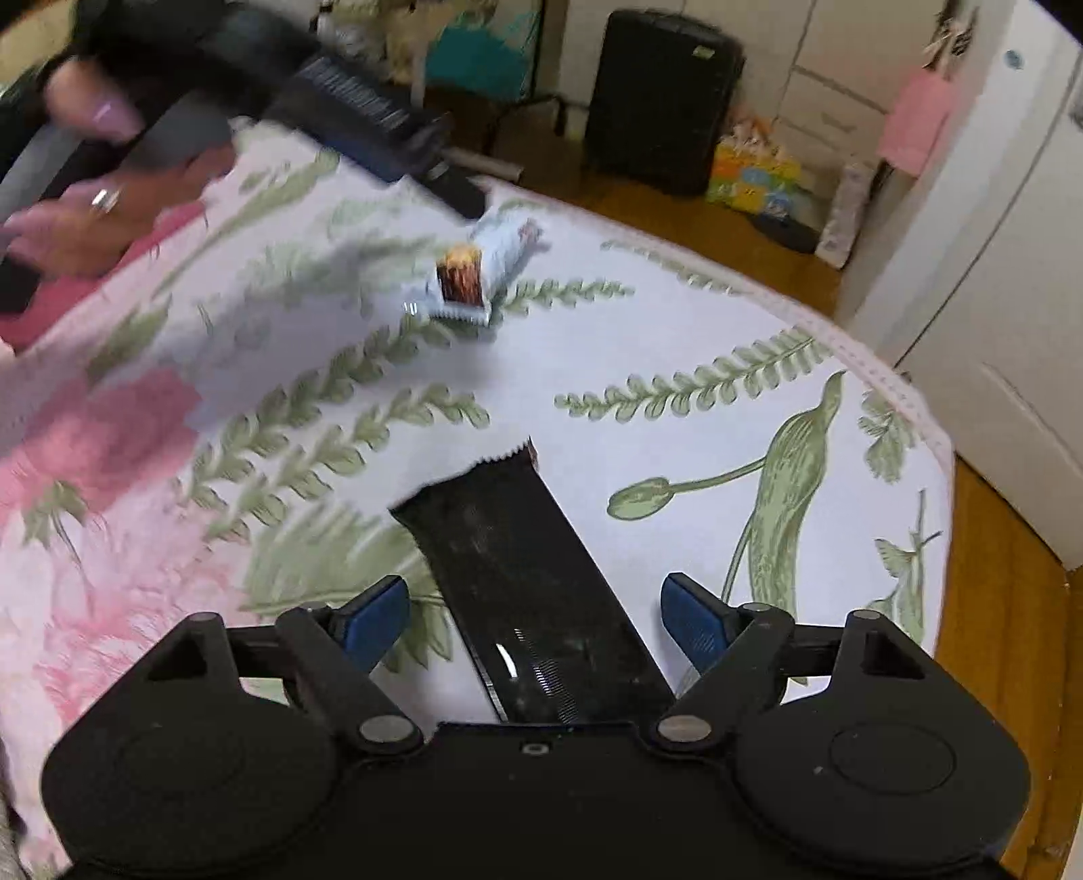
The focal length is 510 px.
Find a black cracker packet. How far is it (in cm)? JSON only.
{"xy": [558, 652], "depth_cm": 15.4}
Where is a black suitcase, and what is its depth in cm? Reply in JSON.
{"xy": [671, 72], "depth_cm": 98.0}
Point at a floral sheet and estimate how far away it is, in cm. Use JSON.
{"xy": [212, 438], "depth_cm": 20.2}
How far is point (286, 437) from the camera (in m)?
0.206
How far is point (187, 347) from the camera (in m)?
0.231
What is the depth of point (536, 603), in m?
0.162
